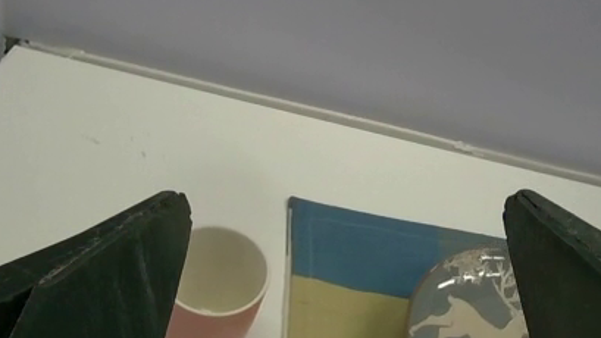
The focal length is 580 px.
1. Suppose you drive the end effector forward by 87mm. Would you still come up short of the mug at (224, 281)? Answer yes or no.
yes
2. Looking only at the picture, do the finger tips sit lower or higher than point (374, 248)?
higher
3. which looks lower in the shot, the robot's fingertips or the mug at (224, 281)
the mug at (224, 281)
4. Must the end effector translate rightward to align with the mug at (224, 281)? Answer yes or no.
no
